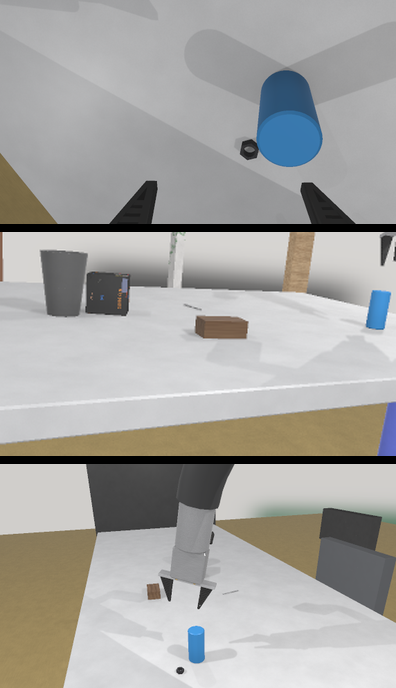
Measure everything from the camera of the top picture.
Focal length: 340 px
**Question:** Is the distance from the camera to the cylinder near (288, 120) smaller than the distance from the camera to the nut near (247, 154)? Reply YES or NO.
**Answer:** YES

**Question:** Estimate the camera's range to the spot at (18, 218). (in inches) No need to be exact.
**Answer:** Maybe 50 in.

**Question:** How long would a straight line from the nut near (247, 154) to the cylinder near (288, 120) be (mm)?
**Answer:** It comes to 92 mm.

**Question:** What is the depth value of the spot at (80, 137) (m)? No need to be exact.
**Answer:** Estimated at 0.28 m.

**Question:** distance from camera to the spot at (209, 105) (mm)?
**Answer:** Estimated at 247 mm.

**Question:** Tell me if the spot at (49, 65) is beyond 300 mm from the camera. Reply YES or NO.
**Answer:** NO

